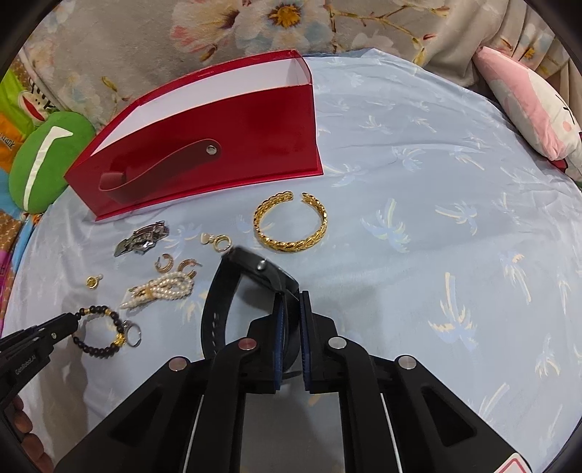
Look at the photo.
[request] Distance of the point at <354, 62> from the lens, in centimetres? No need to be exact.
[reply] Its depth is about 36 centimetres.
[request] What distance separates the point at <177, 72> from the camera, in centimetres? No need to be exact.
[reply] That's 38 centimetres.
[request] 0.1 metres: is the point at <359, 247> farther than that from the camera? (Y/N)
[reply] Y
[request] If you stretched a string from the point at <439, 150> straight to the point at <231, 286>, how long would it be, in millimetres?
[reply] That's roughly 282 millimetres.
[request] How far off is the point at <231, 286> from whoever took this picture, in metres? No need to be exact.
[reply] Approximately 0.14 metres.
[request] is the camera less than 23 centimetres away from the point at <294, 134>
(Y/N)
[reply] Y
